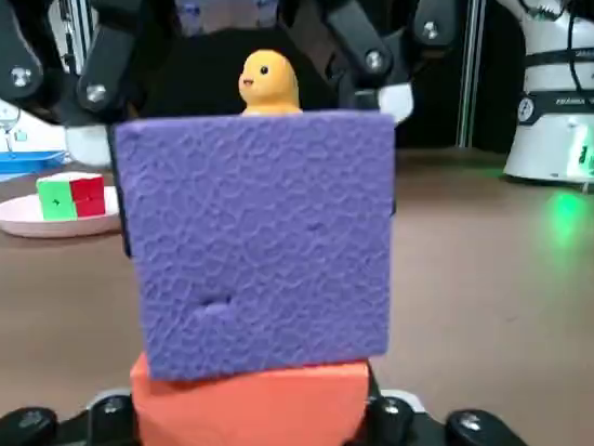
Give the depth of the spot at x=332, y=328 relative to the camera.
9.2 centimetres

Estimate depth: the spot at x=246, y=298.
8.8 centimetres

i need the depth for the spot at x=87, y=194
46.4 centimetres

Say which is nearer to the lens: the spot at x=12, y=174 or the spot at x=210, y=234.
the spot at x=210, y=234

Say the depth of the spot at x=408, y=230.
43.9 centimetres

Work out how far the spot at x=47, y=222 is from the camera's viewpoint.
41.1 centimetres

